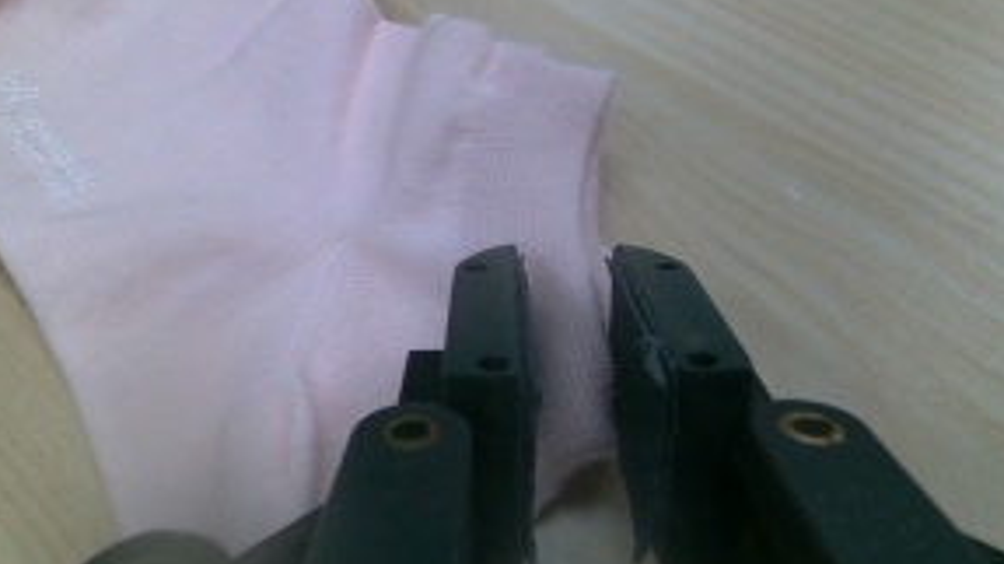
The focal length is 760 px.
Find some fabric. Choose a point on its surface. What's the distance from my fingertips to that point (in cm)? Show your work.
Where the fingertips would meet: at (559, 310), depth ≈ 11.2 cm
Fabric: at (236, 155), depth ≈ 13.0 cm
Forward = object depth − fingertip depth = 13.0 − 11.2 = 1.8 cm
Right of the fingertips ≈ -5.4 cm
Down from the fingertips ≈ -2.5 cm
Total distance = √(forward² + right² + down²) = √(1.8² + (-5.4)² + (-2.5)²) = 6.2 cm
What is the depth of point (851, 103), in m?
0.149
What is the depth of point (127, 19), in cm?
16.0
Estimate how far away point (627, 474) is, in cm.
8.6
